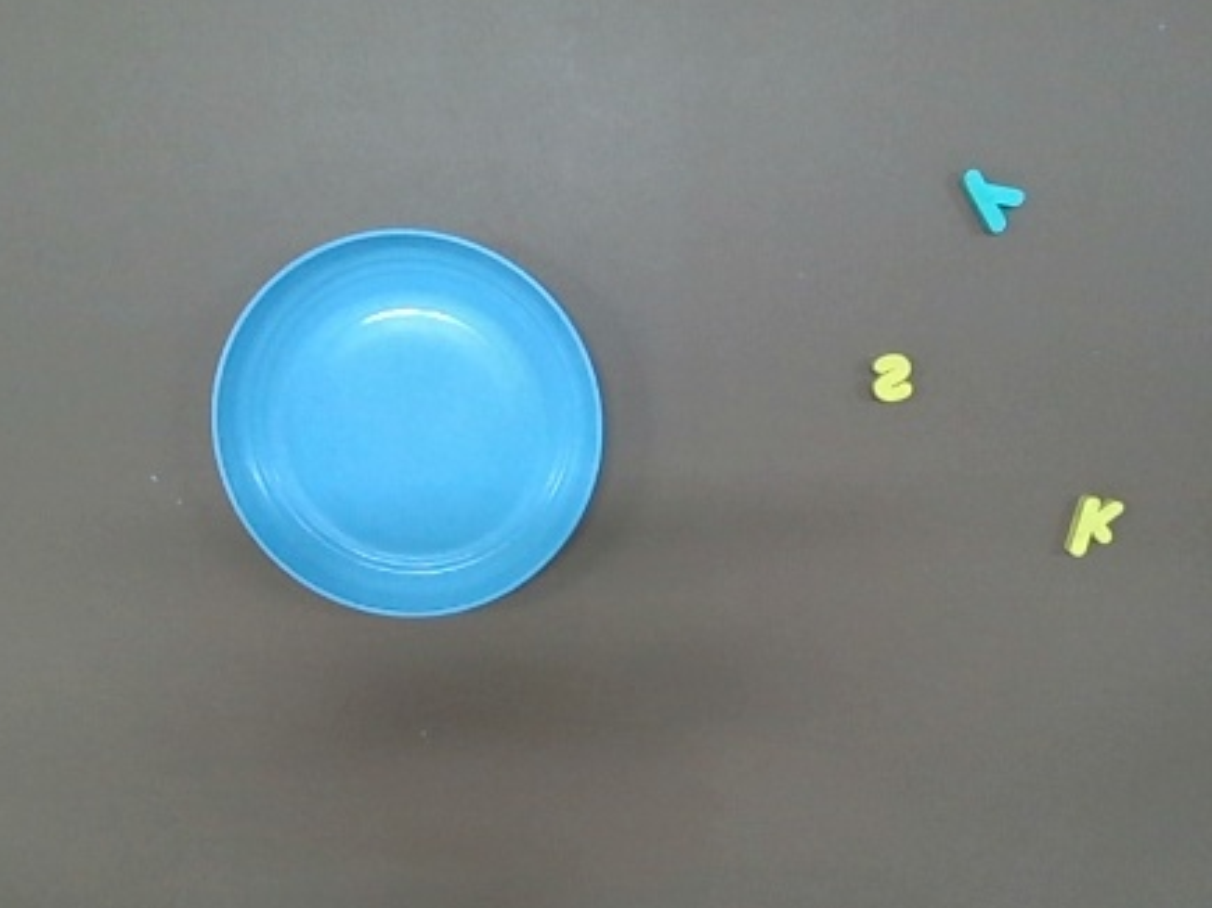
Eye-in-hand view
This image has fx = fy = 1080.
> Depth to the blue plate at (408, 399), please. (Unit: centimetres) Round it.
56
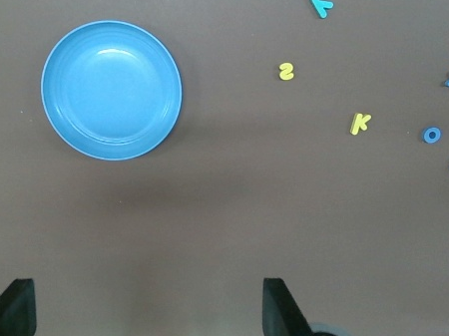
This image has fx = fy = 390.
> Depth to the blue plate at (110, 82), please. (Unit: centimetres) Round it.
56
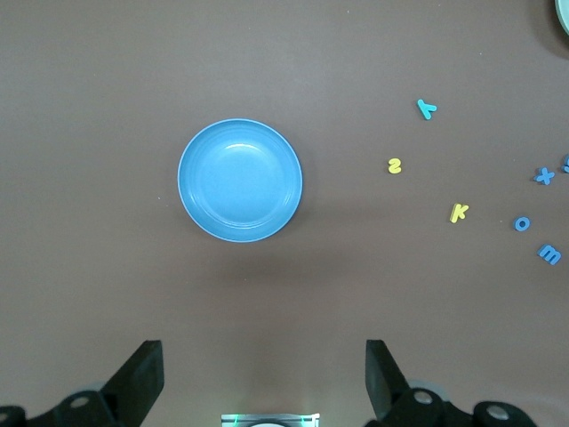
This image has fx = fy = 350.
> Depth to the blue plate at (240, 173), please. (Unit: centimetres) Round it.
56
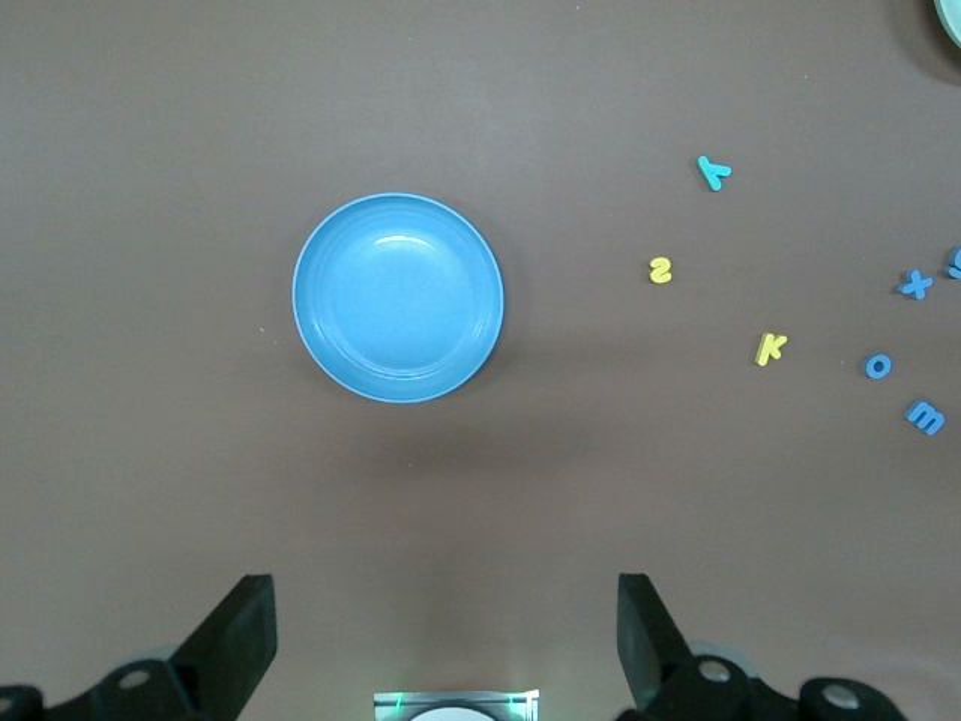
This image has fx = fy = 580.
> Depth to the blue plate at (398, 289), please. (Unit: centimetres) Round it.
56
